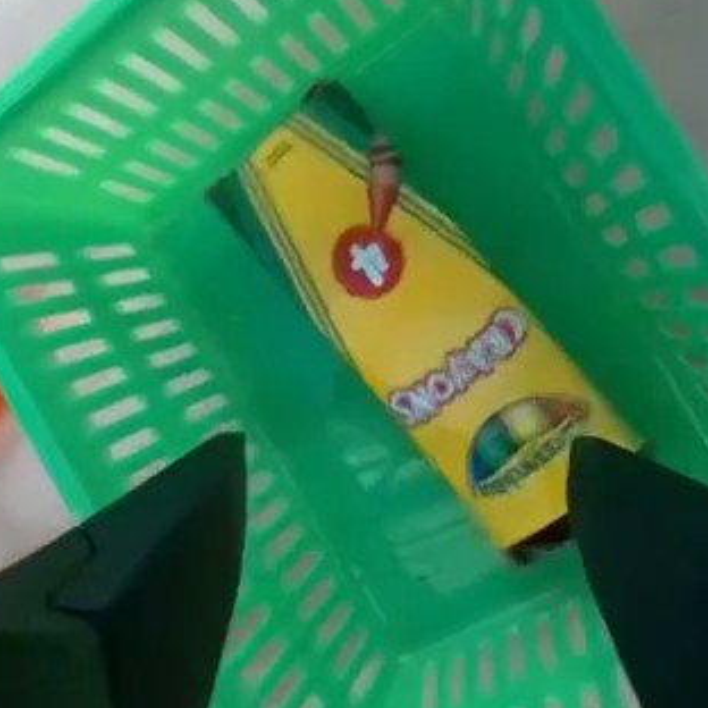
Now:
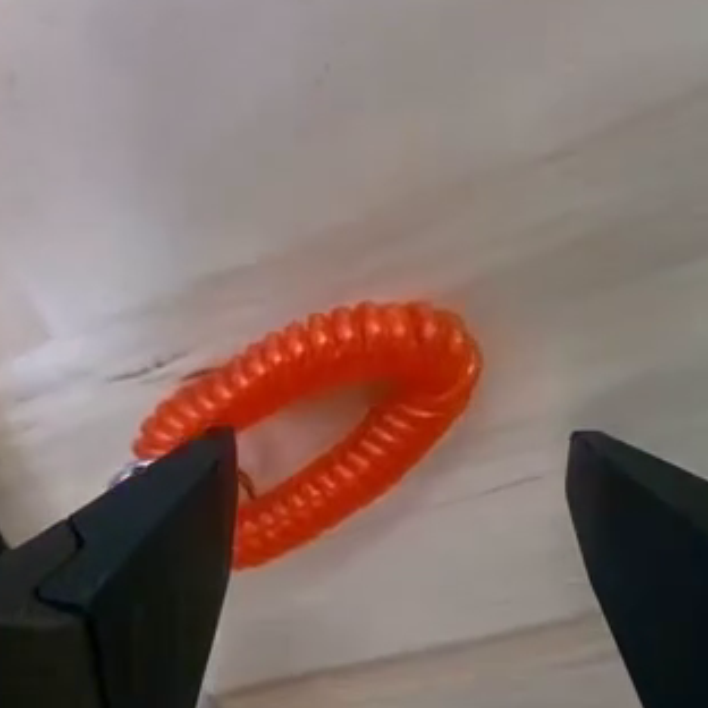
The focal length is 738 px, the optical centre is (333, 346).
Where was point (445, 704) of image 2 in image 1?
hidden
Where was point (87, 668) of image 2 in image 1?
on the gripper
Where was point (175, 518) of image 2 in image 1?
on the gripper
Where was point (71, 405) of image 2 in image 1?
out of view
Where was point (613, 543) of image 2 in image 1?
on the gripper
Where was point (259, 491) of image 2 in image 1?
out of view
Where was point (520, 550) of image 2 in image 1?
hidden
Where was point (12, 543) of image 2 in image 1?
out of view
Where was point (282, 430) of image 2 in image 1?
out of view
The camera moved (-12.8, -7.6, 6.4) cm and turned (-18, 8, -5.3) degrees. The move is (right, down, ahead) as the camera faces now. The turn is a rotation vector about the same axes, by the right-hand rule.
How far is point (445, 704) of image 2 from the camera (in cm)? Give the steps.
Same point in image 1: hidden, so can't triangulate
Estimated depth ≈ 14.1 cm
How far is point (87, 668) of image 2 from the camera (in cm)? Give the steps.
Same point in image 1: it moves with the camera, so can't triangulate
Estimated depth ≈ 5.9 cm
